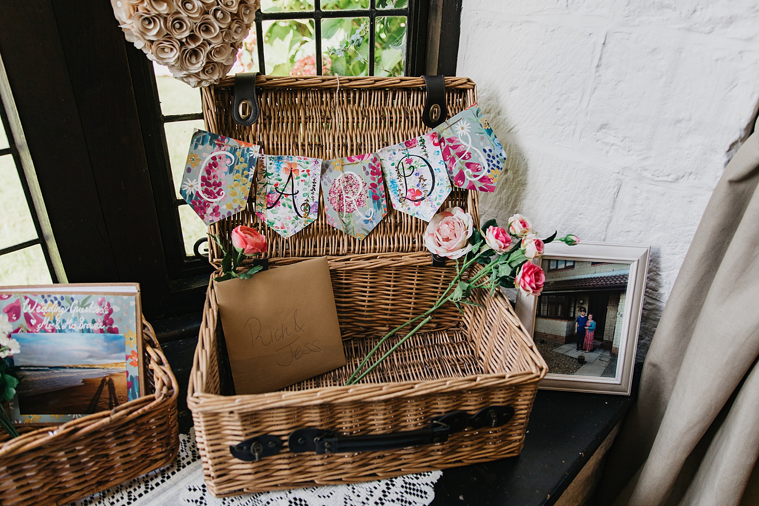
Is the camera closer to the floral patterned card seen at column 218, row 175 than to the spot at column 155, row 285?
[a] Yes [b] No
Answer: [a] Yes
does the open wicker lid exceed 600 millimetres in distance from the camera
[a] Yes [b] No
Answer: [a] Yes
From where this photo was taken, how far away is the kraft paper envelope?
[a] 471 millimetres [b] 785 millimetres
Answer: [b] 785 millimetres
